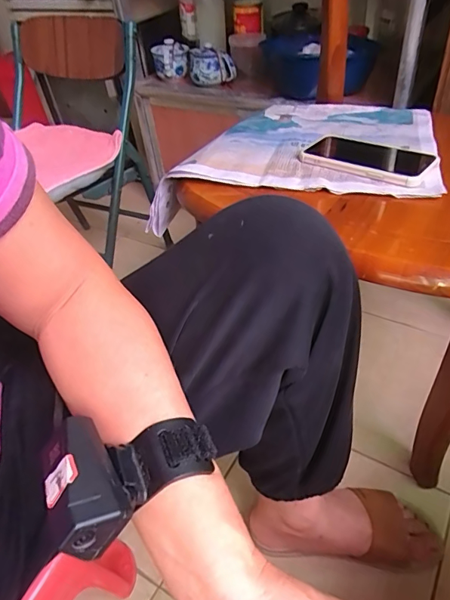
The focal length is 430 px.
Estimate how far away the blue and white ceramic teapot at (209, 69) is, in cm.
103.0
